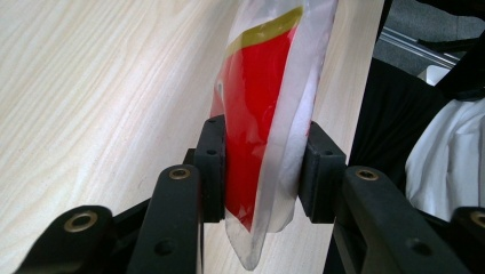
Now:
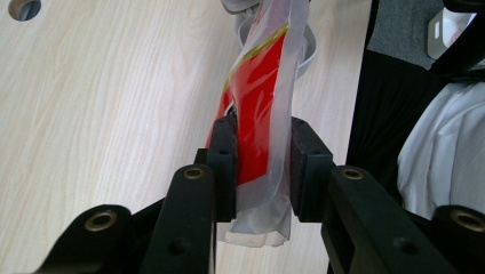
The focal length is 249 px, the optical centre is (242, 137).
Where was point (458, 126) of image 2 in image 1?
[476, 128]
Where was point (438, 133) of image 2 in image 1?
[456, 132]
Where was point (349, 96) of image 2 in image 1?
[360, 73]
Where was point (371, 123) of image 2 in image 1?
[375, 124]
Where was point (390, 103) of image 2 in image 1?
[396, 106]
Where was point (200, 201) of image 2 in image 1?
on the gripper
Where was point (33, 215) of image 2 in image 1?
out of view
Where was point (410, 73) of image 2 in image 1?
[415, 83]
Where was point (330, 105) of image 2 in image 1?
[338, 78]
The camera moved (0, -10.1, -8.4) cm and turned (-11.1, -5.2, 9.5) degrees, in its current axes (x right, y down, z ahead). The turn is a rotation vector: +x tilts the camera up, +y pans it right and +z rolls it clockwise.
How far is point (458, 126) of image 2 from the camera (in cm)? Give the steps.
In image 1: (476, 128)
Lens distortion: small
With the camera's turn undone = (476, 128) rotated by (11.1, 5.2, -9.5) degrees = (525, 29)
Shift in y = 29 − 126 = -97 px
Pixels from centre = 29 − 137 = -108 px
Depth = (focal length × move down − pixels from centre × move ahead) / shift = (249 × (-10.1) − (-108) × (-8.4)) / (-97) = (-2514.9 − 907.2) / (-97) = -3422.1 / (-97) = 35.3 cm
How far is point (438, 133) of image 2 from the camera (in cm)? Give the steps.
In image 1: (456, 132)
Lens distortion: small
With the camera's turn undone = (456, 132) rotated by (11.1, 5.2, -9.5) degrees = (500, 38)
Shift in y = 38 − 133 = -95 px
Pixels from centre = 38 − 137 = -99 px
Depth = (focal length × move down − pixels from centre × move ahead) / shift = (249 × (-10.1) − (-99) × (-8.4)) / (-95) = (-2514.9 − 831.6) / (-95) = -3346.5 / (-95) = 35.2 cm
